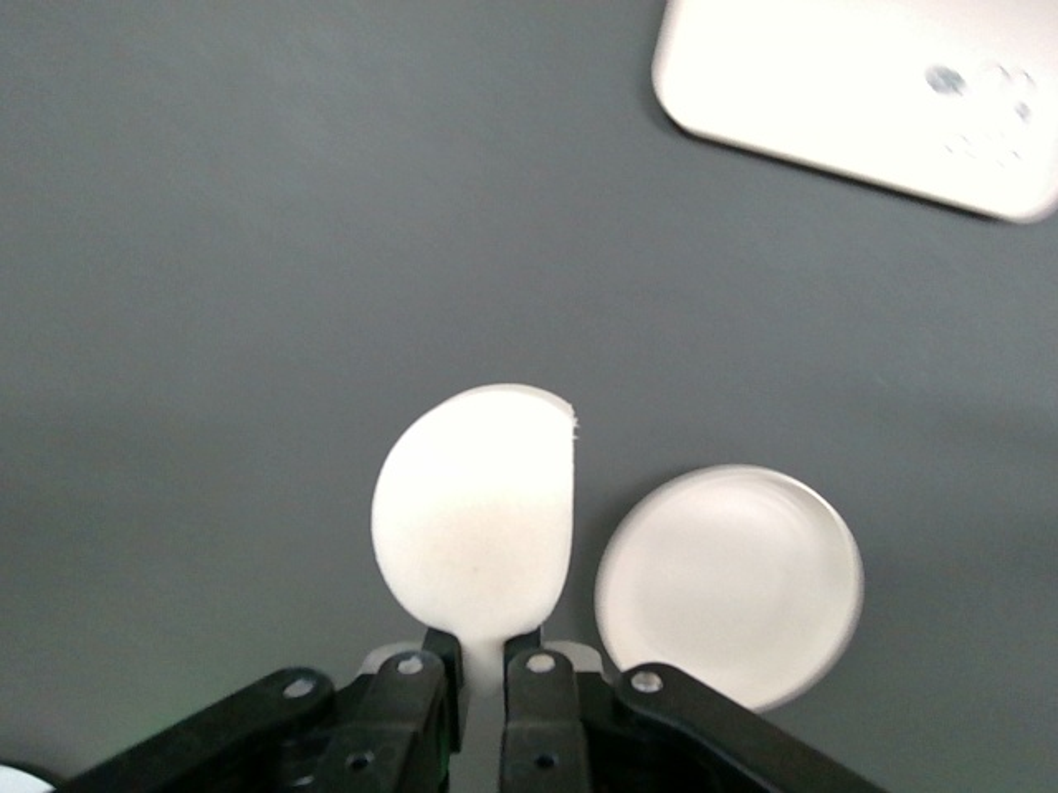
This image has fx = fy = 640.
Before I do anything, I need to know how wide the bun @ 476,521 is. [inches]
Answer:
About 1.9 inches.
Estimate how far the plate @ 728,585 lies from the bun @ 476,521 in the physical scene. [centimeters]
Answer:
Just about 40.5 centimeters.
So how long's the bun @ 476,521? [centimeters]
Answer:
About 7.1 centimeters.
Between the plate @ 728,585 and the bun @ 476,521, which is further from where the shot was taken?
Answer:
It would be the plate.
